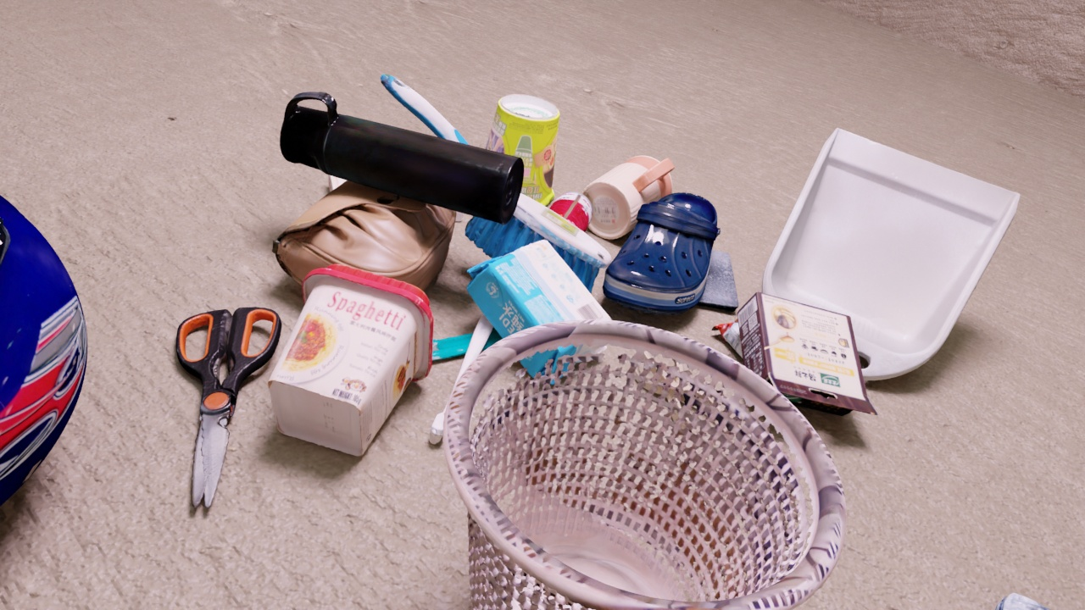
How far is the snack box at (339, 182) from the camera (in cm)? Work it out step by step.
Edge pixels: (327, 179), (444, 208)
True size parallel to the image plane ~ 14.9 cm
Size in pixels = sqrt((444 - 327)**2 + (208 - 179)**2) = 121 px
Focal length ~ 780 px
Distance = focal length * true size / size in pixels = 780 * 14.9 / 121 = 96.0 cm
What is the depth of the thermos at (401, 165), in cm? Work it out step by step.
Edge pixels: (283, 119), (518, 199)
True size parallel to the image plane ~ 24.8 cm
Size in pixels = sqrt((518 - 283)**2 + (199 - 119)**2) = 248 px
Distance = focal length * true size / size in pixels = 780 * 24.8 / 248 = 78.0 cm
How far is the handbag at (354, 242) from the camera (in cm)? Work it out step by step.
Edge pixels: (274, 242), (448, 250)
True size parallel to the image plane ~ 18.3 cm
Size in pixels = sqrt((448 - 274)**2 + (250 - 242)**2) = 174 px
Distance = focal length * true size / size in pixels = 780 * 18.3 / 174 = 82.0 cm
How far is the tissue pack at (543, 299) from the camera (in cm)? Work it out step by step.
Edge pixels: (480, 318), (610, 318)
True size parallel to the image plane ~ 12.8 cm
Size in pixels = 610 - 480 = 130 px
Distance = focal length * true size / size in pixels = 780 * 12.8 / 130 = 76.8 cm
